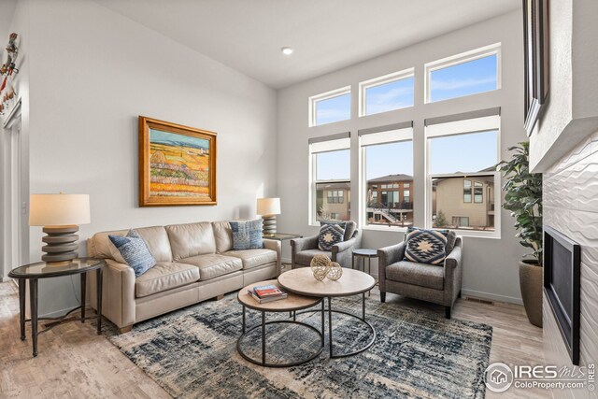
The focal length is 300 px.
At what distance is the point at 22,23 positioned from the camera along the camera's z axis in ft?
9.75

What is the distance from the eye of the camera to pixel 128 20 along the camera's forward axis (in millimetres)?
3455

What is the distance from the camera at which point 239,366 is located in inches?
80.4

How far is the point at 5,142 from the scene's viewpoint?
3.90 meters

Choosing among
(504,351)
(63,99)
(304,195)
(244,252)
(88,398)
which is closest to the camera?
(88,398)

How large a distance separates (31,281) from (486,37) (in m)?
5.07

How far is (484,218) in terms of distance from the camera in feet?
11.7

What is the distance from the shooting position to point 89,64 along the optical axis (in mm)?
3148

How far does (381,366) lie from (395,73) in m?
3.70

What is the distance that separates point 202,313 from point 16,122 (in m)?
3.21

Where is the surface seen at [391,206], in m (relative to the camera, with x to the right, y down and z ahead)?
(1.33, 0.09, 4.28)

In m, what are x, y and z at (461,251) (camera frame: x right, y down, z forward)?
(1.77, 0.57, 3.22)

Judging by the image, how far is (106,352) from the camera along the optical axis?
2240 millimetres

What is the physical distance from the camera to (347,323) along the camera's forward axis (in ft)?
8.92

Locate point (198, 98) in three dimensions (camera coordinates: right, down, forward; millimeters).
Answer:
(-1430, -1437, 4203)

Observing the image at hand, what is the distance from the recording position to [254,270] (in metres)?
3.82

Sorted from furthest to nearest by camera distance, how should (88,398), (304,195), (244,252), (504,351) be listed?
(304,195) → (244,252) → (504,351) → (88,398)

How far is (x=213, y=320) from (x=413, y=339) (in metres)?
1.80

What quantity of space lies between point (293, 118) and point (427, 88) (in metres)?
2.25

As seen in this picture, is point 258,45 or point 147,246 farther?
point 258,45

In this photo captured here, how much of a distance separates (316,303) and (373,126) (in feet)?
9.90

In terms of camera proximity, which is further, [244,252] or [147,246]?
[244,252]

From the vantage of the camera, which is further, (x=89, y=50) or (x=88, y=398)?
(x=89, y=50)
